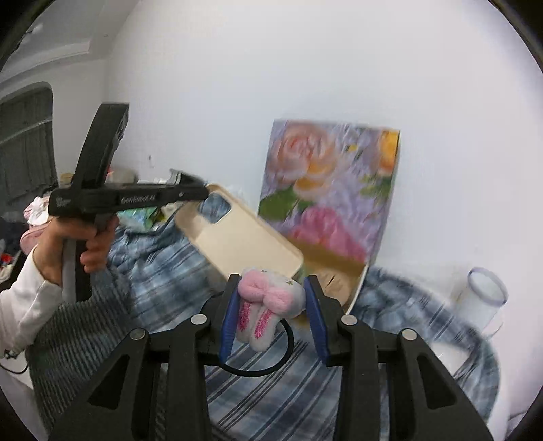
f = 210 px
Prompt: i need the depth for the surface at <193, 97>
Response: 62.8 cm.

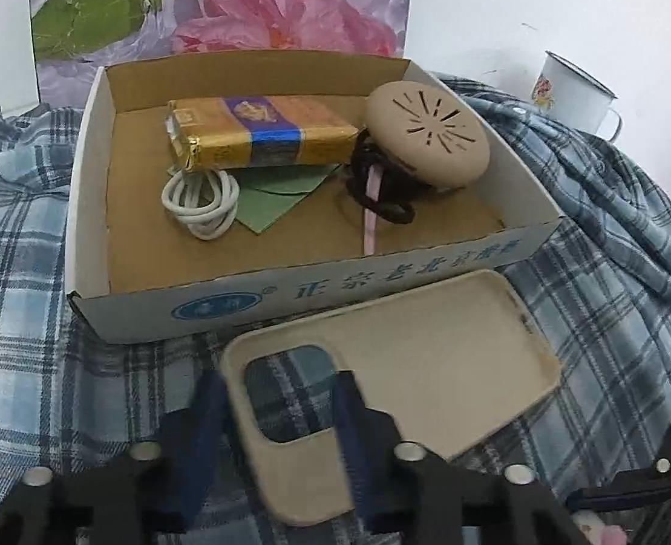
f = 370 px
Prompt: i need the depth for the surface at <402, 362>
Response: 14.9 cm.

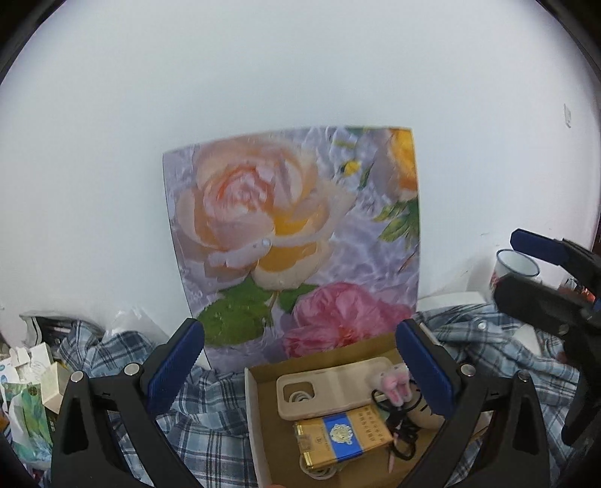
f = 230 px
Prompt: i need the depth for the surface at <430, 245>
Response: 35.2 cm.

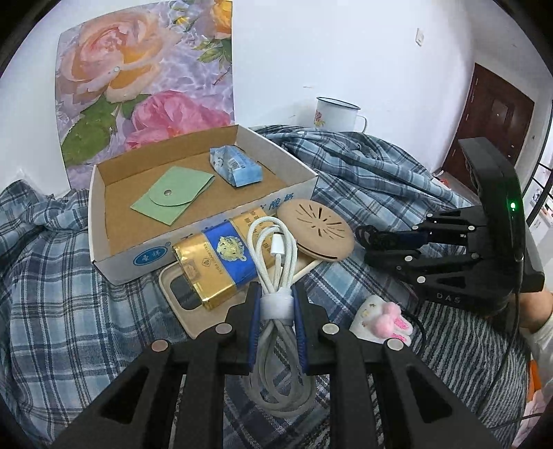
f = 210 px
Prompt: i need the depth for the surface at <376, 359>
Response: 6.4 cm.

